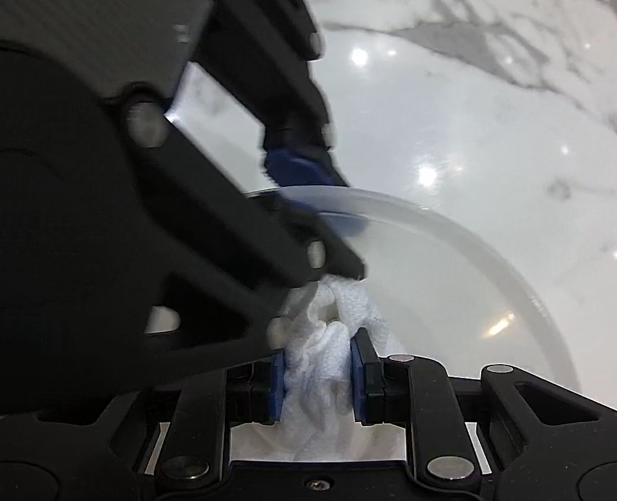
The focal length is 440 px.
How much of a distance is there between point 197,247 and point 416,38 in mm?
240

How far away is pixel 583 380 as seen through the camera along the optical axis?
20.4 cm

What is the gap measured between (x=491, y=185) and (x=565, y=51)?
17.6cm

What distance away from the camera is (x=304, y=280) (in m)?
0.110

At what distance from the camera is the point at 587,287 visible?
0.733 ft

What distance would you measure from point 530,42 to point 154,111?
326 mm

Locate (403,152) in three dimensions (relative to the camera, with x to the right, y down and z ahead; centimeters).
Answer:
(4.9, -5.1, 22.8)

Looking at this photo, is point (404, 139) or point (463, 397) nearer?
point (463, 397)

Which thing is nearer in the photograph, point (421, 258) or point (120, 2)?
point (120, 2)

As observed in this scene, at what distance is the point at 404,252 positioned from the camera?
0.206 meters

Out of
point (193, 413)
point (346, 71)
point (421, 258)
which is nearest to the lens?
point (193, 413)

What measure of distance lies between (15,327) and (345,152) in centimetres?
19.4

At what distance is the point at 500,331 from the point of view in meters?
0.205

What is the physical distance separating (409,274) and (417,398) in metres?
0.126

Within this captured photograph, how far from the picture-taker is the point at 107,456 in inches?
2.24

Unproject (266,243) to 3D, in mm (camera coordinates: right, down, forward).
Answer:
(-9, -1, 94)

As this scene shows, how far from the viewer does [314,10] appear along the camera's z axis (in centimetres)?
25.3

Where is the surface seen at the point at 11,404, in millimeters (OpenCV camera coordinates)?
(-35, 19, 43)

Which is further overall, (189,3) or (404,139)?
(404,139)

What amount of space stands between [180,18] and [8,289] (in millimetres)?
51

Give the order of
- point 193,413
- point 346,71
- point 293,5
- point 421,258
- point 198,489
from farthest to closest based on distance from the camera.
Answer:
point 346,71 > point 421,258 > point 293,5 > point 193,413 > point 198,489

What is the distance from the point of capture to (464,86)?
0.835 ft

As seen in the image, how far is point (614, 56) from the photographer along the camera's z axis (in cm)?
31.6
